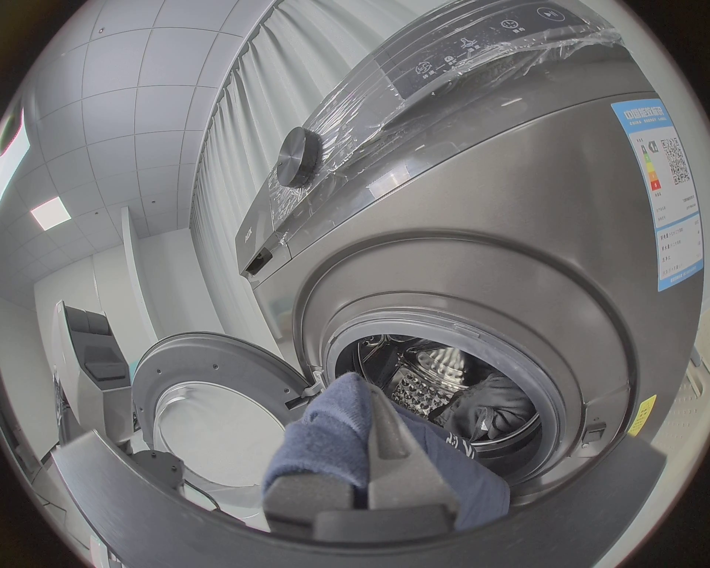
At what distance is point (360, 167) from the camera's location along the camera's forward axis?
0.13 m

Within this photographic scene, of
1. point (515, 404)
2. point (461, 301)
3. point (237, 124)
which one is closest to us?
point (461, 301)

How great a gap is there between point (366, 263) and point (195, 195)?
393.0 centimetres

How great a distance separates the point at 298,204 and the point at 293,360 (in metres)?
0.30

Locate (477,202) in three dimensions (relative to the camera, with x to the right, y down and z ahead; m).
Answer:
(0.071, -0.047, 0.095)

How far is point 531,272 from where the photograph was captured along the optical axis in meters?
0.09

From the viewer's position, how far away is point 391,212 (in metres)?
0.13

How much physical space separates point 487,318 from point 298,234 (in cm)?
19.7

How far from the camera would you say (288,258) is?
0.763ft

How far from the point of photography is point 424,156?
10.3cm

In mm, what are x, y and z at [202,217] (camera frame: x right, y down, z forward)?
(-2343, -1011, 2380)

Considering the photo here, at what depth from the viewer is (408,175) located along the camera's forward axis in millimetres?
114

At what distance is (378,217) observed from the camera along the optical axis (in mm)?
139

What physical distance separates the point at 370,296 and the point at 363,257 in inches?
1.57

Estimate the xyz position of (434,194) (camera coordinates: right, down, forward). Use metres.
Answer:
(0.050, -0.056, 0.109)

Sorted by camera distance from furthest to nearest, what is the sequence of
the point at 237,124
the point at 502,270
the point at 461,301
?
the point at 237,124 > the point at 461,301 > the point at 502,270

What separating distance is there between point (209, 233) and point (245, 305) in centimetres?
132.3

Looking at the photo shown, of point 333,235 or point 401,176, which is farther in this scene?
point 333,235

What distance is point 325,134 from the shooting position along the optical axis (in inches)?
5.50

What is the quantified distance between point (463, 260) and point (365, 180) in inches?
3.59

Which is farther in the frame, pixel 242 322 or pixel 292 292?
pixel 242 322

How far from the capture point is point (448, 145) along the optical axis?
0.09 metres

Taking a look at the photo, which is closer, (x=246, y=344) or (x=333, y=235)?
(x=333, y=235)
